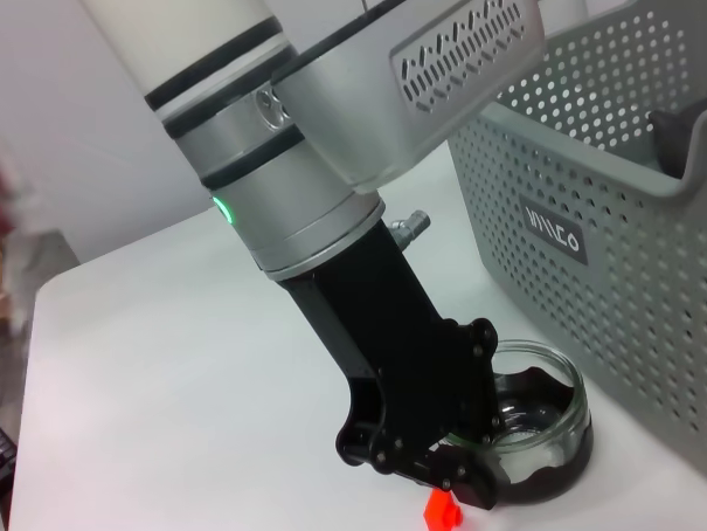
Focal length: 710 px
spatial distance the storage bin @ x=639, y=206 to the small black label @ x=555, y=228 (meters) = 0.075
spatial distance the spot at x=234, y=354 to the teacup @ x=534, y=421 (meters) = 0.243
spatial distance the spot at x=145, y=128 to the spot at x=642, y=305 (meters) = 0.590
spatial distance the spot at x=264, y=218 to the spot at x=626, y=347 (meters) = 0.178
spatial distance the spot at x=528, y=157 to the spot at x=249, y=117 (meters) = 0.139
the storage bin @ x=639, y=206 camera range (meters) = 0.258
